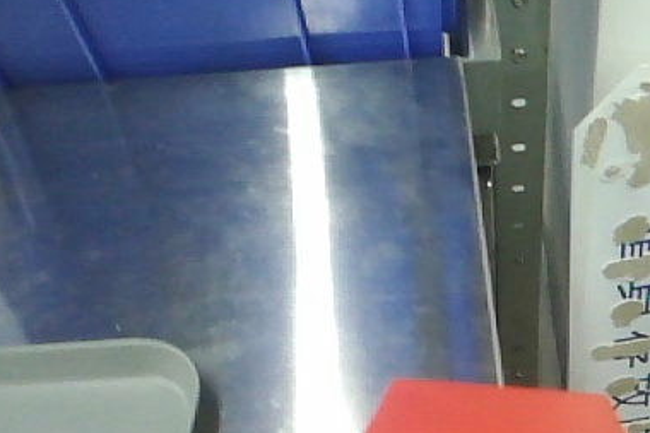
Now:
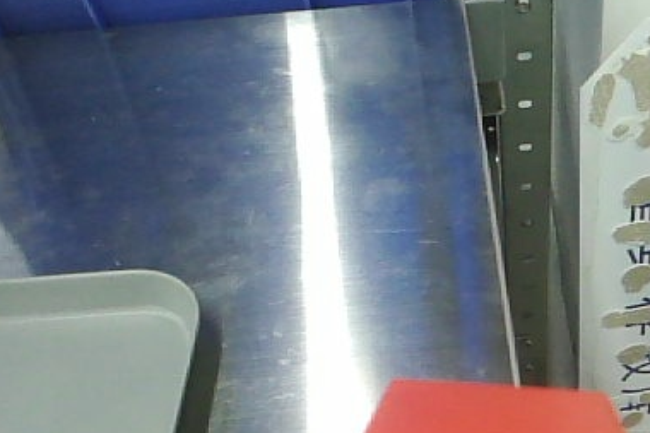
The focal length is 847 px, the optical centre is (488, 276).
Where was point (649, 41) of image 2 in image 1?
[641, 87]
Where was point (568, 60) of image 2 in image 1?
[562, 101]
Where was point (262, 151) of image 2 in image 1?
[261, 213]
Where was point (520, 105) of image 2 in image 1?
[514, 148]
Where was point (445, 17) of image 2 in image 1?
[443, 77]
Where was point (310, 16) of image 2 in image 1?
[310, 72]
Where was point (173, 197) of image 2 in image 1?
[173, 259]
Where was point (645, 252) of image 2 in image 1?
[635, 288]
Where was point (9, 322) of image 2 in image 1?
[11, 390]
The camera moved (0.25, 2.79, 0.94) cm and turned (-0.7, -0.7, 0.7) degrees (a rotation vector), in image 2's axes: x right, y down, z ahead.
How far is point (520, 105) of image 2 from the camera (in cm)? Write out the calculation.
Same point in image 1: (514, 148)
Lens distortion: small
Corrected for the turn = (514, 148) rotated by (0.7, 0.7, -0.7) degrees = (523, 137)
Shift in y = 137 - 105 = 32 px
Pixels from centre = 137 - 276 = -139 px
Depth = (focal length * move down - pixels from centre * move ahead) / shift = (847 * 2.79 - (-139) * 0.94) / 32 = (2363.13 - (-130.66)) / 32 = 2493.79 / 32 = 77.9 cm
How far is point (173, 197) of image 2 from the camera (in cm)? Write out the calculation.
Same point in image 1: (173, 259)
Lens distortion: small
Corrected for the turn = (173, 259) rotated by (0.7, 0.7, -0.7) degrees = (184, 253)
Shift in y = 253 - 197 = 56 px
Pixels from centre = 253 - 276 = -23 px
Depth = (focal length * move down - pixels from centre * move ahead) / shift = (847 * 2.79 - (-23) * 0.94) / 56 = (2363.13 - (-21.62)) / 56 = 2384.75 / 56 = 42.6 cm
